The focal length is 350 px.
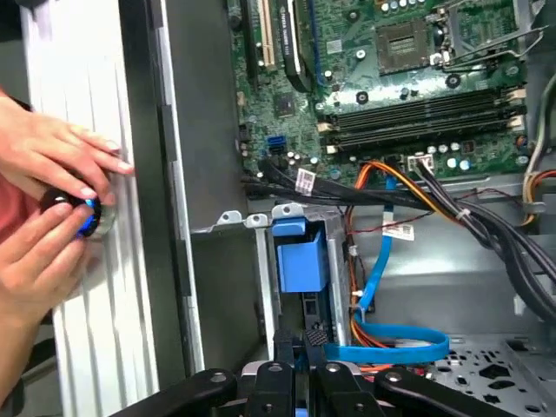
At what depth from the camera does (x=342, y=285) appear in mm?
214

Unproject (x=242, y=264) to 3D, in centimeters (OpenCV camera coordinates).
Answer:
(-3.1, 4.9, 32.7)

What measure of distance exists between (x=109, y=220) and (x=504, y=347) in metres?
0.42

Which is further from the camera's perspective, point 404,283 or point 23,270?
point 23,270

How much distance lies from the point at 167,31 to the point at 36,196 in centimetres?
30.9

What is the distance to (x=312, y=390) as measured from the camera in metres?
0.12

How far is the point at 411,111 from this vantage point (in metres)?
0.29

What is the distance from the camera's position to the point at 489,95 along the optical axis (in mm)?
273

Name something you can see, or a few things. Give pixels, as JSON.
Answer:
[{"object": "blue data cable", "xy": [376, 274]}]

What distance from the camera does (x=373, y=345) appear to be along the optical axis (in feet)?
0.77

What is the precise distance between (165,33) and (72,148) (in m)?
0.25

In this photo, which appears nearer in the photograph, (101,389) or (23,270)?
(23,270)

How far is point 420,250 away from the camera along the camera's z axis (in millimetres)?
317

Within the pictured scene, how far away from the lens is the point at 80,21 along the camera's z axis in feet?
1.38

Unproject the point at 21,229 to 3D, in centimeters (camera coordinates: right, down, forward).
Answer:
(-26.9, 1.8, 36.1)

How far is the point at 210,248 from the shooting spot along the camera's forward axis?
0.867ft

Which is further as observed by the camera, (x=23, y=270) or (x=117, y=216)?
(x=117, y=216)

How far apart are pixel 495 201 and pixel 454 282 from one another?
0.260 ft
